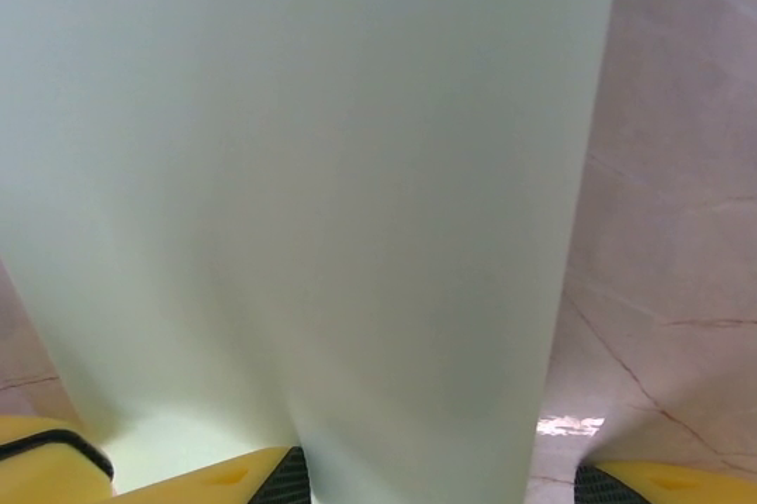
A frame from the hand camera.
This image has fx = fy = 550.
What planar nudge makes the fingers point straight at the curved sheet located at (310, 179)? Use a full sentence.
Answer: The gripper is lined up with the curved sheet located at (310, 179) once it moves 1 inch left and 2 inches up.
